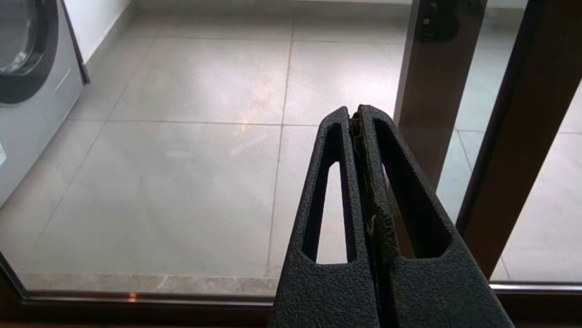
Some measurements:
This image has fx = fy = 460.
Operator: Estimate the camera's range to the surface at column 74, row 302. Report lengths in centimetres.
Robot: 103.6 centimetres
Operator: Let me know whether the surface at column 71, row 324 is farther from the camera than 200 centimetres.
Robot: no
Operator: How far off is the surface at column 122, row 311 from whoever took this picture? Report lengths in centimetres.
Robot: 103.5 centimetres
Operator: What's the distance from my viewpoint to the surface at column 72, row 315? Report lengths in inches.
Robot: 41.2 inches
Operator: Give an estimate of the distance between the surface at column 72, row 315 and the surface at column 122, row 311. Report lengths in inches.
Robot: 4.4 inches
